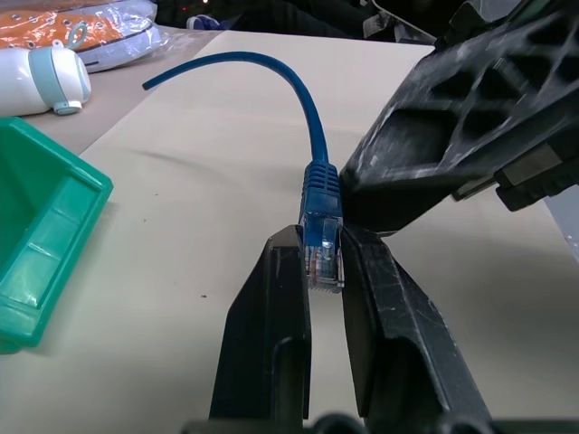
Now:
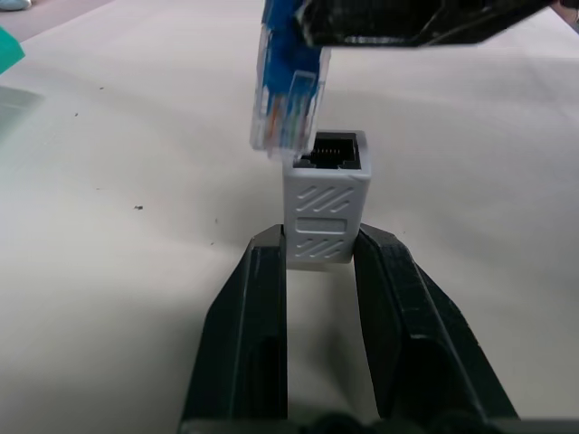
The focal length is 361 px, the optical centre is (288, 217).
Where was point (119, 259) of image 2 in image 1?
[200, 330]
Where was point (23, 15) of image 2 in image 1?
[80, 120]
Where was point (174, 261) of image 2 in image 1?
hidden
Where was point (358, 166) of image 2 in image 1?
moved
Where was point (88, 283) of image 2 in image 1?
[185, 347]
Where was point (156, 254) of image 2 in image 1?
[221, 326]
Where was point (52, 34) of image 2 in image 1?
[106, 140]
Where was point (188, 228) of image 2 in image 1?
hidden
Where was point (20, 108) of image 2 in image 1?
[105, 215]
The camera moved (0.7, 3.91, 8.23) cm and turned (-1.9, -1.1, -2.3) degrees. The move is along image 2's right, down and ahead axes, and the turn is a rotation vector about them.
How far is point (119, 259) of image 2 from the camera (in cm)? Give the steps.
Same point in image 1: (200, 330)
Lens distortion: small
Corrected for the turn = (200, 330) rotated by (1.9, 1.1, 2.3) degrees = (204, 313)
Parallax in x = 204 - 119 = 85 px
Pixels from centre = 204 - 288 = -84 px
Depth = (focal length * move right - pixels from centre * move ahead) / parallax = (361 * 0.7 - (-84) * 8.23) / 85 = (252.7 - (-691.32)) / 85 = 944.02 / 85 = 11.1 cm
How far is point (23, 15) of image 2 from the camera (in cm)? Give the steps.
Same point in image 1: (80, 120)
Lens distortion: small
Corrected for the turn = (80, 120) rotated by (1.9, 1.1, 2.3) degrees = (91, 100)
Parallax in y = 100 - 15 = 85 px
Pixels from centre = 100 - 217 = -117 px
Depth = (focal length * move down - pixels from centre * move ahead) / parallax = (361 * 3.91 - (-117) * 8.23) / 85 = (1411.51 - (-962.91)) / 85 = 2374.42 / 85 = 27.9 cm
